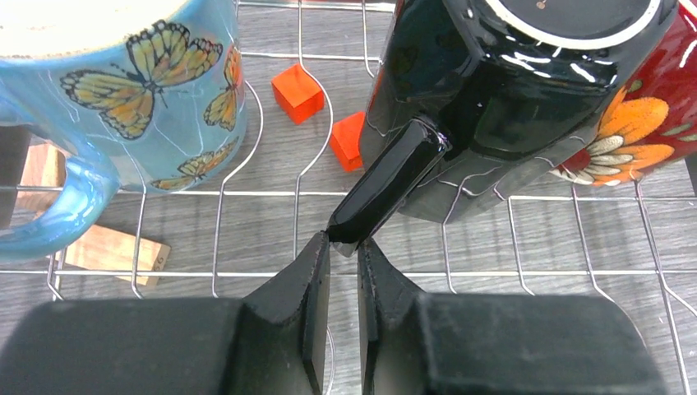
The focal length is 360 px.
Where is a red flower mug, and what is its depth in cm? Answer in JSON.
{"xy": [647, 127], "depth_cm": 14.7}
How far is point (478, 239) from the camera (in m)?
0.233
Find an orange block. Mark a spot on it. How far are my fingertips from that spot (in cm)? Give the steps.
Where the fingertips would meet: at (342, 242), depth: about 14.9 cm
Orange block: at (298, 95), depth: about 22.4 cm
Ahead = object depth - fingertip depth = 22.4 - 14.9 = 7.5 cm
Right of the fingertips: about -2.9 cm
Down from the fingertips: about -8.4 cm
Total distance = sqrt(ahead^2 + right^2 + down^2) = sqrt(7.5^2 + (-2.9)^2 + (-8.4)^2) = 11.6 cm
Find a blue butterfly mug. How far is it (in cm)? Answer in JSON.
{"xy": [122, 86], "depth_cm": 9.1}
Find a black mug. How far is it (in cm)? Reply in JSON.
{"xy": [504, 73], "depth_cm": 8.8}
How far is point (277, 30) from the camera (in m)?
0.265
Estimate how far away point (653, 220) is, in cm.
24.4
